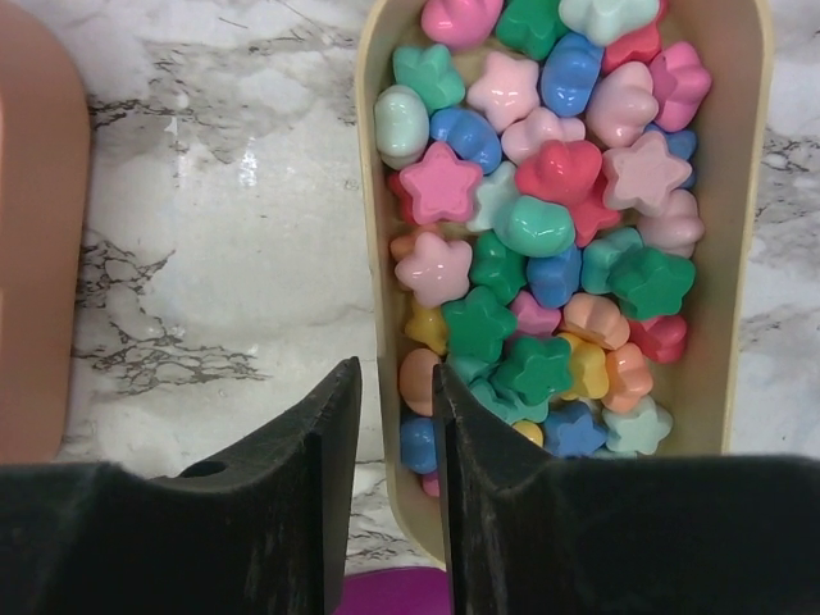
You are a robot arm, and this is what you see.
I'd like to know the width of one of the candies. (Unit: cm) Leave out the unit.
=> 1.6
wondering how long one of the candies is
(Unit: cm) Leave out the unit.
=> 2.4
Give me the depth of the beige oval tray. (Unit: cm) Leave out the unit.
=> 13.5
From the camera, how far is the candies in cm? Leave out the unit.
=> 14.3
